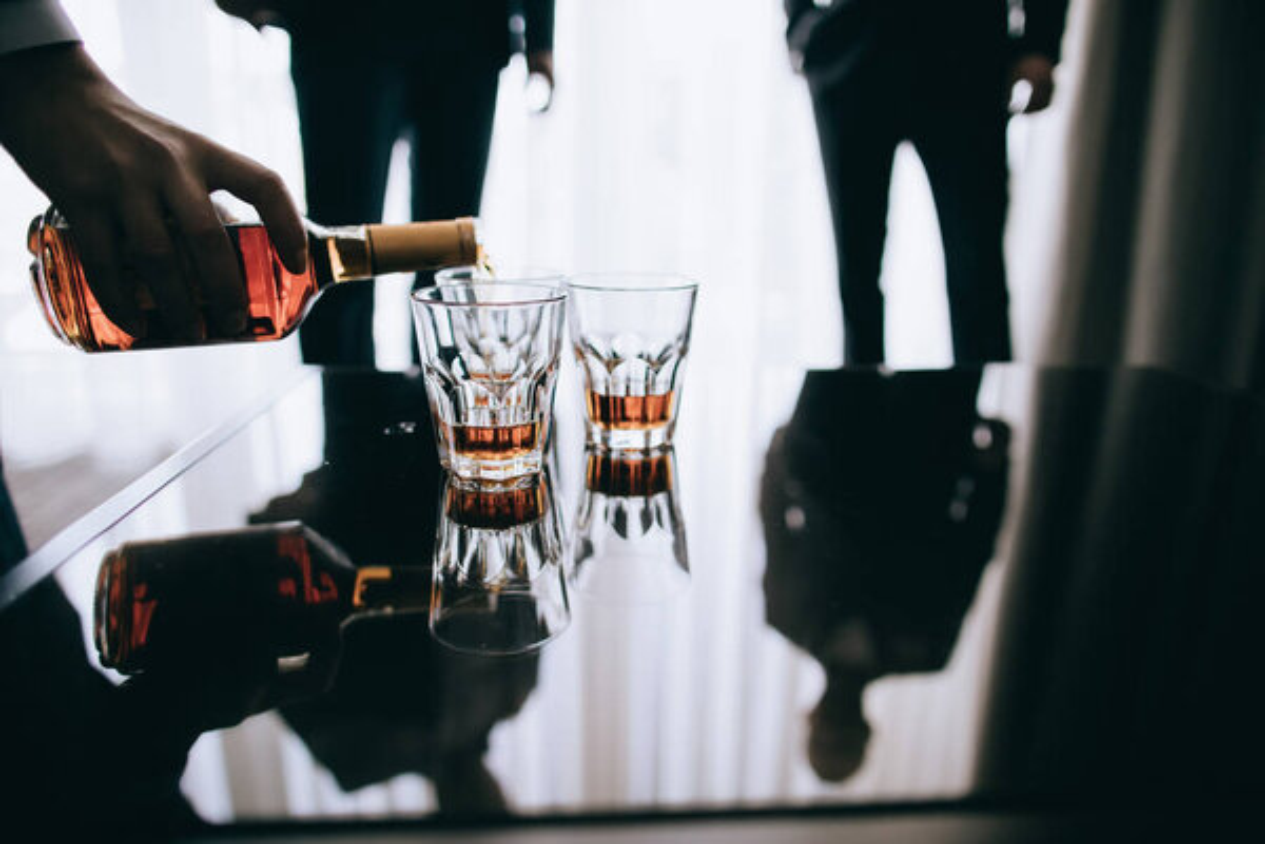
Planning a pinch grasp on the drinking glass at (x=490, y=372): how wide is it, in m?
Roughly 0.072 meters
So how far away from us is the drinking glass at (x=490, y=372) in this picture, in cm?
Roughly 57.9 centimeters
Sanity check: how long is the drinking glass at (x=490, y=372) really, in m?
Roughly 0.104 meters
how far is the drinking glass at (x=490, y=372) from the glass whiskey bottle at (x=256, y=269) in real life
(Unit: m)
Roughly 0.176 meters
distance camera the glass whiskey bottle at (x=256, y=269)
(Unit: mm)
Roughly 650 millimeters
